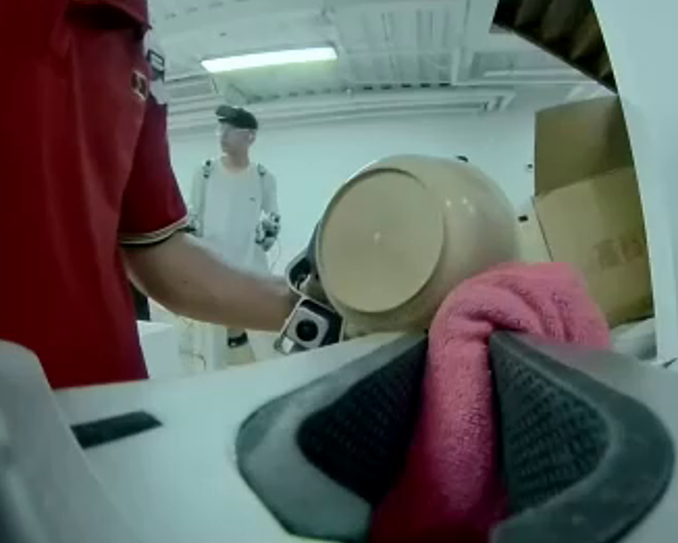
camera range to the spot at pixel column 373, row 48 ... 8.6 ft.
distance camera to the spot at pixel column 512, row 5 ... 5.0 ft.
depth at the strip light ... 7.8 ft.
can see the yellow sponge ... NO.
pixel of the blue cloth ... No blue cloth visible.
